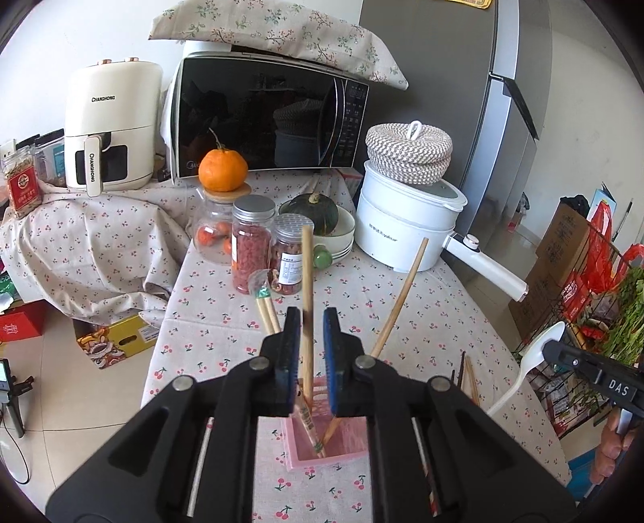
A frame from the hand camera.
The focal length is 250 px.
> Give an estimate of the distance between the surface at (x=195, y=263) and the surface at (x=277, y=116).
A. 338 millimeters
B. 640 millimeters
A.
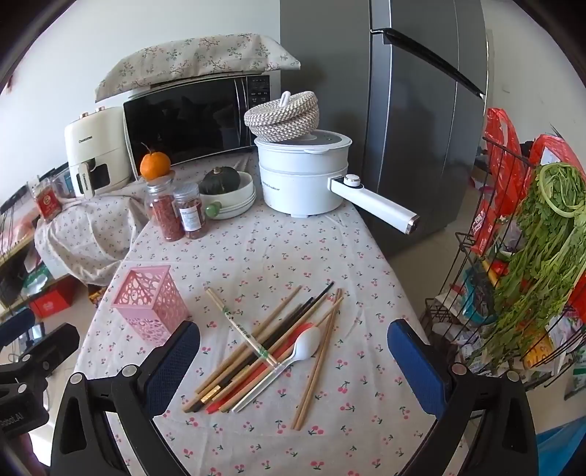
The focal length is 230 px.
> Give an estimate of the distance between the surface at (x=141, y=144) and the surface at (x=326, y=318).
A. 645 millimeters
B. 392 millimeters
A.
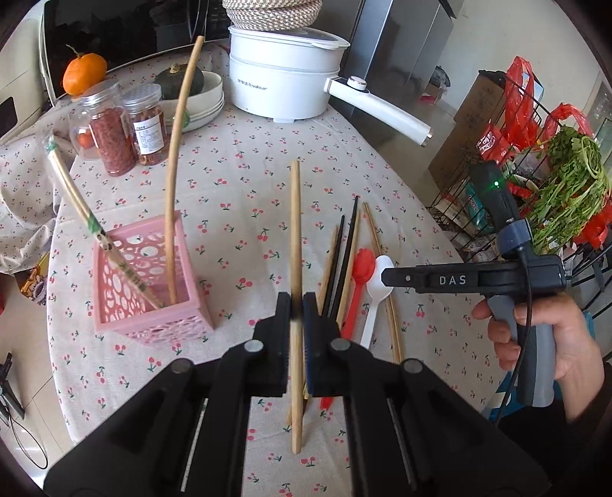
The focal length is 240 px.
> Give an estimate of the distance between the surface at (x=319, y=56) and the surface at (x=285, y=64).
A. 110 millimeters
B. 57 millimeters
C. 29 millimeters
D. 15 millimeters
B.
